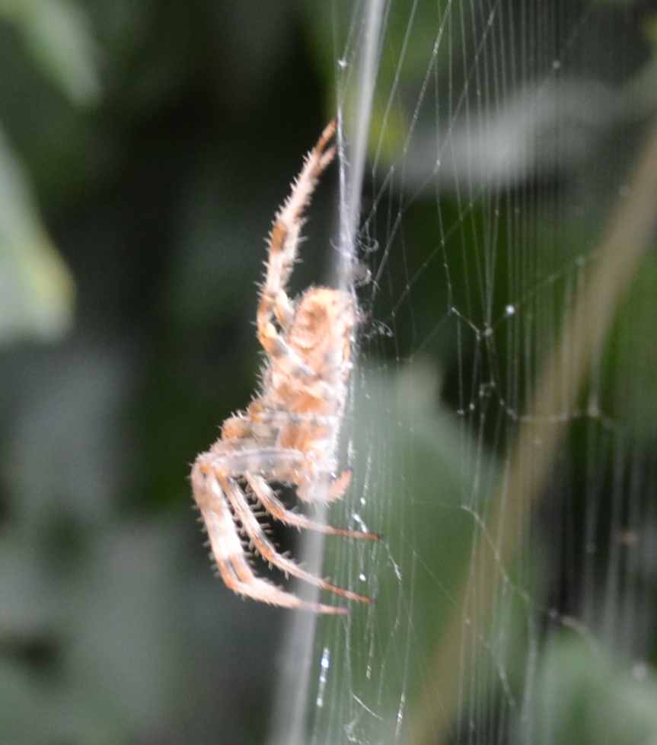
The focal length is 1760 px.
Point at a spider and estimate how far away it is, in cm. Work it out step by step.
Position in the image: (283, 418)
Opposite edges: (260, 597), (333, 122)
Size in the image = sqrt((333 - 260)^2 + (597 - 122)^2) = 481 px
Real size: about 3.0 cm
Depth = focal length * real size / size in the image = 1760 * 3.0 / 481 = 11.0 cm
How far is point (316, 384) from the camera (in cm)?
11.0
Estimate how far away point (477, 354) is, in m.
0.142
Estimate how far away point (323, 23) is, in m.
0.136
